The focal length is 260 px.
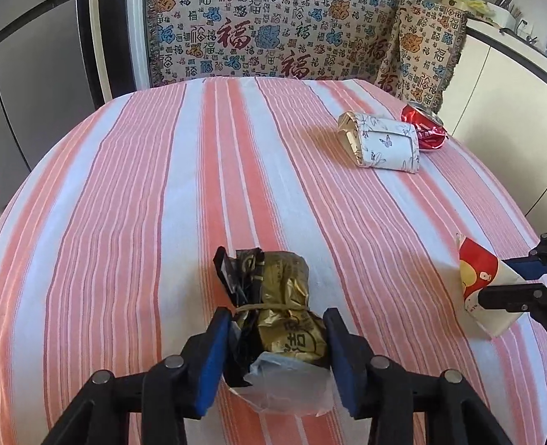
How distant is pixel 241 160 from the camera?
217 millimetres

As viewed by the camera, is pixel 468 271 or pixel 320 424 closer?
pixel 320 424

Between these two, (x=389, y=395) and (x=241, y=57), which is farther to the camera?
(x=241, y=57)

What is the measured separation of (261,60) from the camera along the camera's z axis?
2.647ft

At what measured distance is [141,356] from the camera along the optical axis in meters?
0.11

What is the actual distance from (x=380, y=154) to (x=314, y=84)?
0.23 metres

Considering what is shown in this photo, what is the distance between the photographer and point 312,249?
163 millimetres

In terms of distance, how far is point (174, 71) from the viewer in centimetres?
74.0

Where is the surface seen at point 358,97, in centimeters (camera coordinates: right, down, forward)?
(13.6, -20.7, 36.1)

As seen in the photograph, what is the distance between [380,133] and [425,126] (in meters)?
0.08

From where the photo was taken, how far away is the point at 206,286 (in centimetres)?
13.8

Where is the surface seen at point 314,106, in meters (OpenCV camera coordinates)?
(0.054, -0.157, 0.314)

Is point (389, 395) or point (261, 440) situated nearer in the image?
point (389, 395)

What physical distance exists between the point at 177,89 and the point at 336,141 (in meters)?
0.24

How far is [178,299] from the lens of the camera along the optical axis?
0.13m

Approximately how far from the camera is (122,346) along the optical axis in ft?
0.35

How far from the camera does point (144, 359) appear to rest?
0.11m

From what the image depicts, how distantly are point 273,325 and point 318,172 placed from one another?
151 mm

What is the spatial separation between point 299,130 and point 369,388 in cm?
25.1

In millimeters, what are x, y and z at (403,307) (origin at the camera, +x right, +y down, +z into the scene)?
(83, 52, 140)

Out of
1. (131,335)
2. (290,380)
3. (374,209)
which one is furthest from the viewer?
(374,209)

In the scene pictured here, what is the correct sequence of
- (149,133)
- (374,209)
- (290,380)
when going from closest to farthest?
1. (290,380)
2. (374,209)
3. (149,133)

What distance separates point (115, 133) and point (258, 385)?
0.28 m
